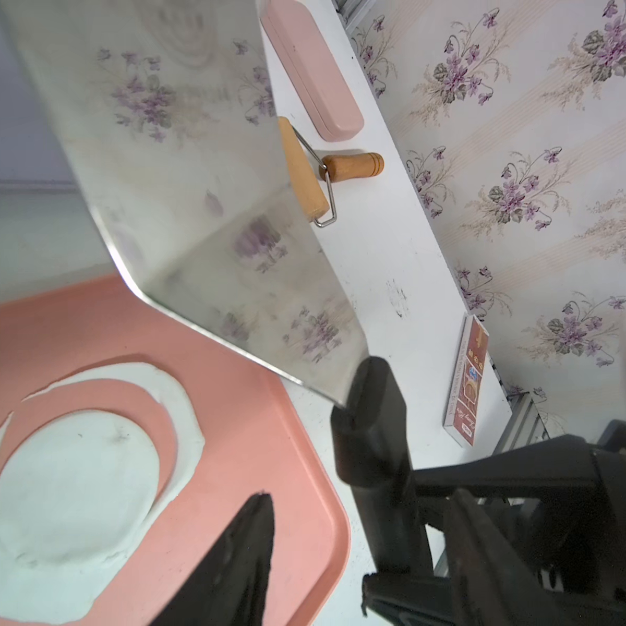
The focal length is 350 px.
From the end effector fingertips to the round dumpling wrapper at x=74, y=483 it is 0.196 m.
Projected onto the approach axis, the distance from the fingertips to the dough at x=184, y=429 comes to 0.118 m.
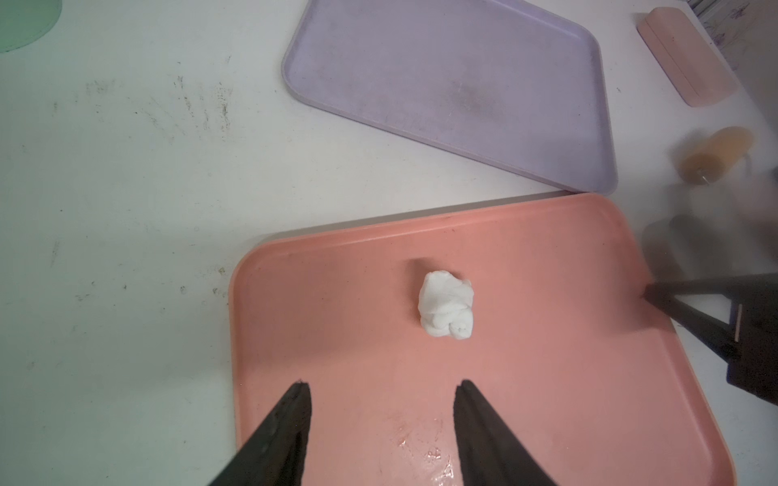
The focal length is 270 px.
From the end effector fingertips to the dough at x=446, y=309 it is 0.117 m.
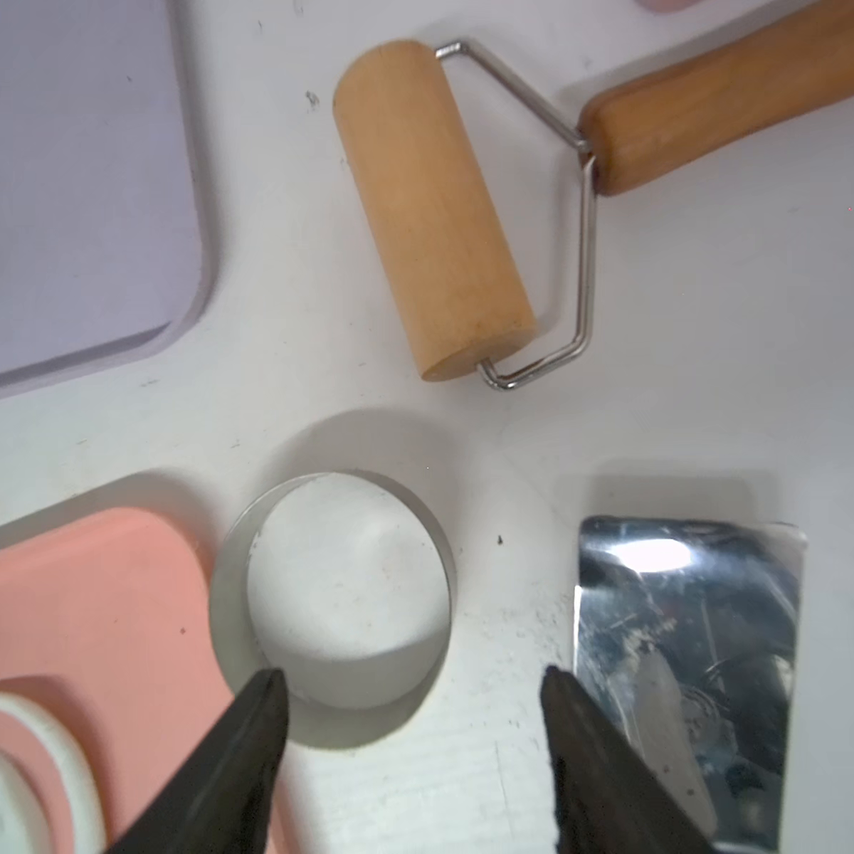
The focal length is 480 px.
From the end effector fingertips to the spatula blade at x=692, y=628 it is 0.104 m.
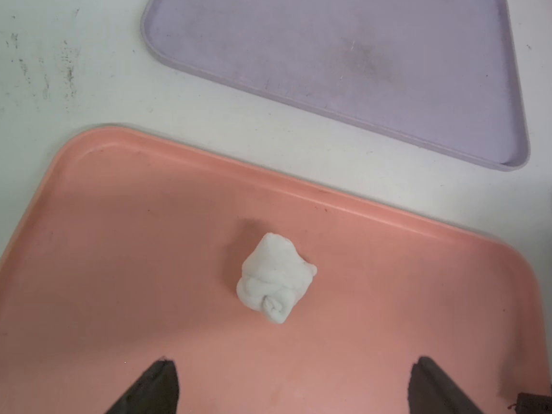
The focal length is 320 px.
From the end effector fingertips to the pink tray at x=138, y=256 it is 0.162 m.
